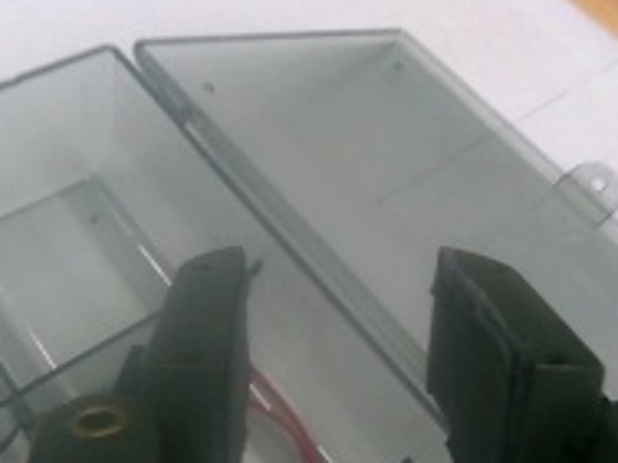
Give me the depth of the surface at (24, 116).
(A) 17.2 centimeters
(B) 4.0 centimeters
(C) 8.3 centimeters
(A) 17.2 centimeters
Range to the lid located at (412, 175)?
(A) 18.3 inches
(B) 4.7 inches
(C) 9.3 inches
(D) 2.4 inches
(C) 9.3 inches
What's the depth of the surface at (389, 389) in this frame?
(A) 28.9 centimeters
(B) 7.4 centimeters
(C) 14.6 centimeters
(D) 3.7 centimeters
(C) 14.6 centimeters
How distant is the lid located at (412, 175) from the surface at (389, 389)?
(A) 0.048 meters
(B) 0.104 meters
(B) 0.104 meters
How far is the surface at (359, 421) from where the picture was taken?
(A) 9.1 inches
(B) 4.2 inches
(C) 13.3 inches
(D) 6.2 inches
(D) 6.2 inches
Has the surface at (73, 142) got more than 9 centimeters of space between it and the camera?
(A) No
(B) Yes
(B) Yes
